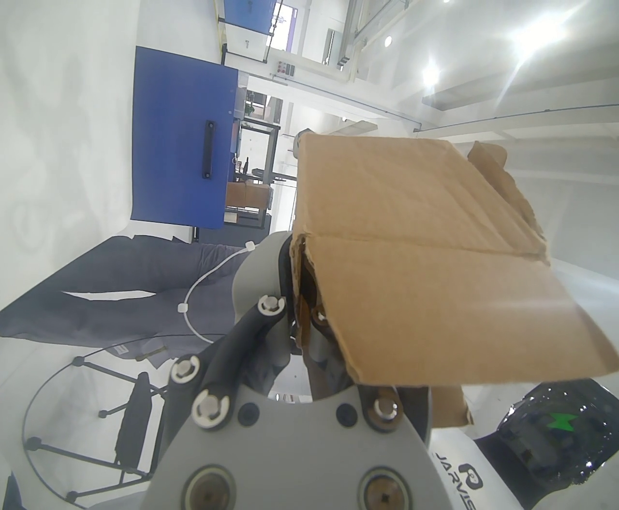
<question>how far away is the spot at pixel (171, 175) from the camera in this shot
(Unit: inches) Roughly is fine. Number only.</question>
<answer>22</answer>
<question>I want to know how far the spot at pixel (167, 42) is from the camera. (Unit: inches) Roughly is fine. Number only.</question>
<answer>87</answer>
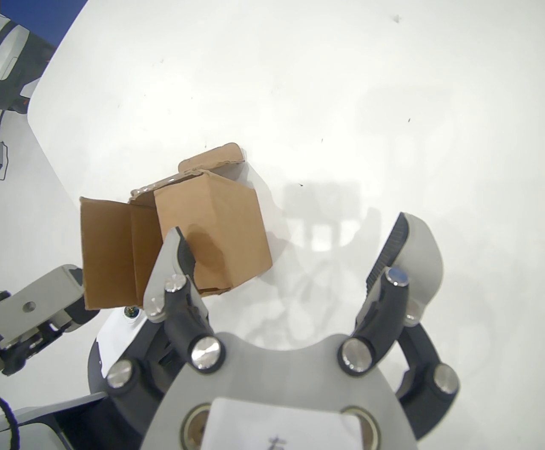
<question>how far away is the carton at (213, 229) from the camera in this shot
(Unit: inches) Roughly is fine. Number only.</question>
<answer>5</answer>
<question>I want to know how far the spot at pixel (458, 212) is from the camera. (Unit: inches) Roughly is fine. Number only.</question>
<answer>7</answer>
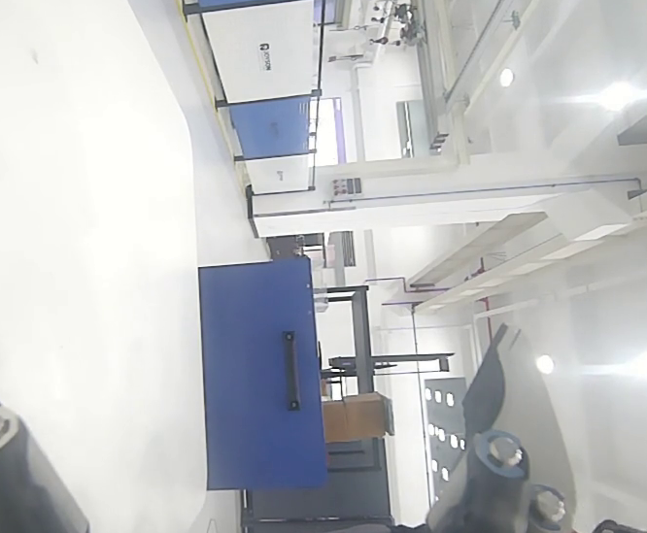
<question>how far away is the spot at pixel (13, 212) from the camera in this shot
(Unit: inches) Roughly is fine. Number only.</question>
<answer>9</answer>
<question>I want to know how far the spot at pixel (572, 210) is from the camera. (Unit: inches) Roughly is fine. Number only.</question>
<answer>274</answer>
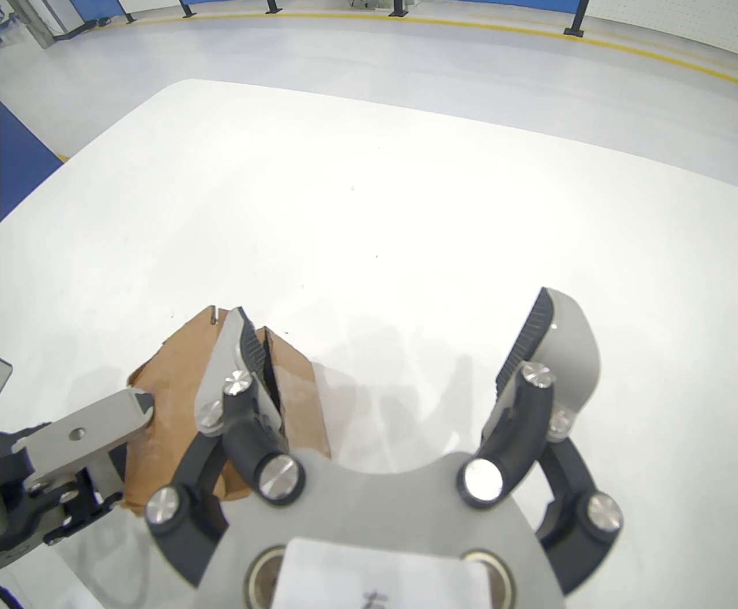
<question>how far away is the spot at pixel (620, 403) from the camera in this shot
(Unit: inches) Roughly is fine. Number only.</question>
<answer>8</answer>
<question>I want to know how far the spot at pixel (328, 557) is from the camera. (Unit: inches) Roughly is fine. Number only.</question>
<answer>2</answer>
